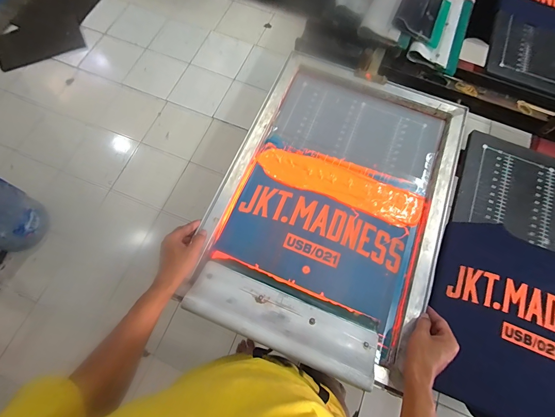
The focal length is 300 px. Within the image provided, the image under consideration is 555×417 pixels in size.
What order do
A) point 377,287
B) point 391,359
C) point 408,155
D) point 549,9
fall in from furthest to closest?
1. point 549,9
2. point 408,155
3. point 377,287
4. point 391,359

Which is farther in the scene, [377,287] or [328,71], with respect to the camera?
[328,71]

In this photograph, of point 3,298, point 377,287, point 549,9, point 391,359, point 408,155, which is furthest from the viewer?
point 3,298

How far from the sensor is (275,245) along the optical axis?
61.7 cm

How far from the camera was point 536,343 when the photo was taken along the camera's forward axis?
56.9 centimetres

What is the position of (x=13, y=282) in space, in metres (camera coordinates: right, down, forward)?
(-1.160, 0.322, 1.304)

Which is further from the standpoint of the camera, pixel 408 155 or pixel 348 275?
pixel 408 155

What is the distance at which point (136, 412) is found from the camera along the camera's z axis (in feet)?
0.958

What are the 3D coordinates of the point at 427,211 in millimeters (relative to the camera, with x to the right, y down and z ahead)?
(319, 6, 633)

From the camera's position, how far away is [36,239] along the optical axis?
134.0 centimetres

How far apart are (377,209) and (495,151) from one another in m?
0.334

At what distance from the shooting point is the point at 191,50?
1.772m

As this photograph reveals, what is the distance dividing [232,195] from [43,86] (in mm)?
1774

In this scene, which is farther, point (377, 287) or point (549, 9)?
point (549, 9)

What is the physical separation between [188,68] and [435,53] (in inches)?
56.34

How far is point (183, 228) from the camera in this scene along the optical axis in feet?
1.849

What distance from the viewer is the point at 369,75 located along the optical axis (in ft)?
2.437

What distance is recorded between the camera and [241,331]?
0.506 m

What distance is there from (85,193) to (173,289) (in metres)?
1.286

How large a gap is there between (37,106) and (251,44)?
4.008 ft

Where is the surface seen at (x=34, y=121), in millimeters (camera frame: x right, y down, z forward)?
(-1260, -451, 1542)

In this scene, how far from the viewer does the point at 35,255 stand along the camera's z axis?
1364 millimetres

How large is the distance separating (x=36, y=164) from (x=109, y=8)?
1099mm
